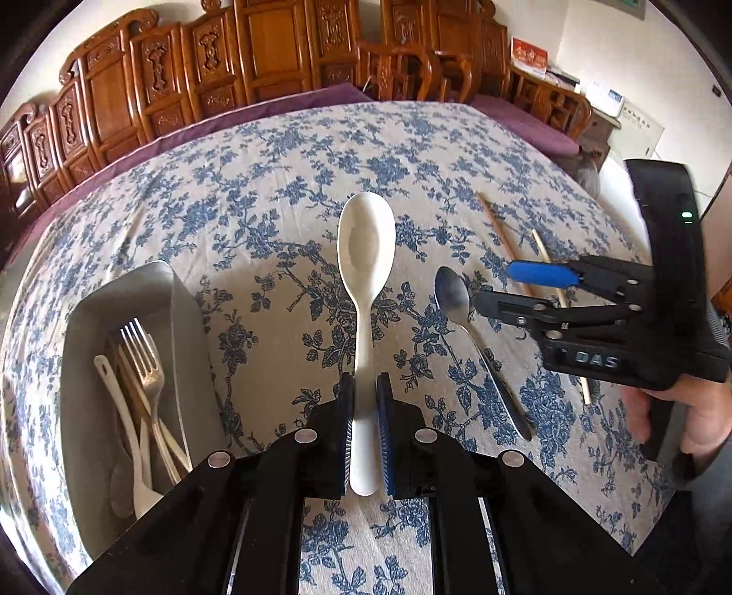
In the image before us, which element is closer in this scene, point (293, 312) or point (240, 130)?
point (293, 312)

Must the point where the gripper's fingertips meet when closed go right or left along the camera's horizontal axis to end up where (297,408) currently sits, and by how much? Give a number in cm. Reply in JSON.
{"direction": "left", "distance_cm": 4.3}

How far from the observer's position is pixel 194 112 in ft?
2.388

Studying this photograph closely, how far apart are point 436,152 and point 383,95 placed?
0.631 m

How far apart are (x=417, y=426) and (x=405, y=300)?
0.432ft

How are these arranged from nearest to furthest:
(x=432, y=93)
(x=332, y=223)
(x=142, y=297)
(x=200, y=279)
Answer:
(x=142, y=297)
(x=200, y=279)
(x=332, y=223)
(x=432, y=93)

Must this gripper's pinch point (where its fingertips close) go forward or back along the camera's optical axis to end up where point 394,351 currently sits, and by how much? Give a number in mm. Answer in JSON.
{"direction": "forward", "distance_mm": 60}

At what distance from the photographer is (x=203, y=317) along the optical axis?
0.650 ft

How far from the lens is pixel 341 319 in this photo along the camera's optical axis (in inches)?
7.96

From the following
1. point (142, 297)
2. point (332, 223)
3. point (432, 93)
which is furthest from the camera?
point (432, 93)

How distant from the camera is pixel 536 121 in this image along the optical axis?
0.819m

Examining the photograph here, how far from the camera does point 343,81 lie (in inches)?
33.55

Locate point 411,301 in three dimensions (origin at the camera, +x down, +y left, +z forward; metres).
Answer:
(-0.007, -0.035, 0.212)

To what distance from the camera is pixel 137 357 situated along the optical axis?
0.156m

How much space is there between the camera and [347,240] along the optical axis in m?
0.173

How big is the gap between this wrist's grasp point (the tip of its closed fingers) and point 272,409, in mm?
75

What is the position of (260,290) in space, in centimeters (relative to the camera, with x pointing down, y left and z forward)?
(-1.7, 8.4, 21.3)

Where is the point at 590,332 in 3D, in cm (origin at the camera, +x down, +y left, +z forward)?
(1.0, -10.7, 10.2)

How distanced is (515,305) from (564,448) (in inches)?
4.70

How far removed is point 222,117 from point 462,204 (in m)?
0.940

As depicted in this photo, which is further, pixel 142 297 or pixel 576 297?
pixel 576 297

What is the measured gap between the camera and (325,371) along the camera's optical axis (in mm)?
181

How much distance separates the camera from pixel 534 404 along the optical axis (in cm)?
17.0

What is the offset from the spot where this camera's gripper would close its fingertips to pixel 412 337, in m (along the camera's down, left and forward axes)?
(-0.016, -0.033, 0.066)

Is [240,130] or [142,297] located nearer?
[142,297]

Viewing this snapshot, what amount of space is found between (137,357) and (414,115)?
55.7cm

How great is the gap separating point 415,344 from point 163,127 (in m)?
1.229
